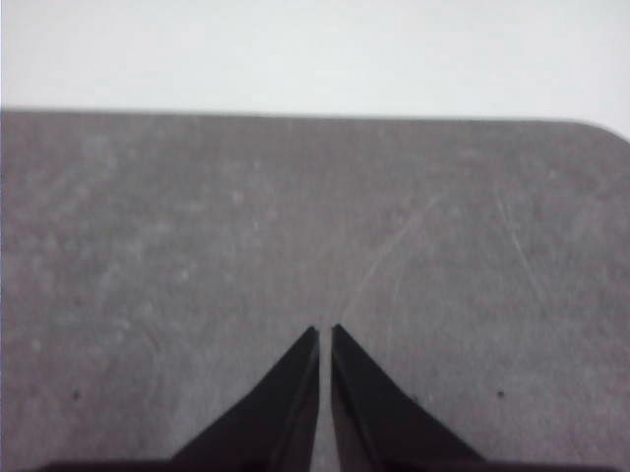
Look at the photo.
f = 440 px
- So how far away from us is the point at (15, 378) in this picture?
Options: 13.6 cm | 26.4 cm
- 26.4 cm
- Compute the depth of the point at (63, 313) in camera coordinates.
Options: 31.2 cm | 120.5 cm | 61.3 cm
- 31.2 cm
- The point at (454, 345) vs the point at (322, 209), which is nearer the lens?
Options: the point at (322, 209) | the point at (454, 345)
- the point at (454, 345)
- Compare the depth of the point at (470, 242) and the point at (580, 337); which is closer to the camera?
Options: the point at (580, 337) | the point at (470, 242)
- the point at (580, 337)
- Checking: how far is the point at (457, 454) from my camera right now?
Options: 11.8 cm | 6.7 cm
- 6.7 cm
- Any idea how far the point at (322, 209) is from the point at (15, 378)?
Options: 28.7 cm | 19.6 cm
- 28.7 cm
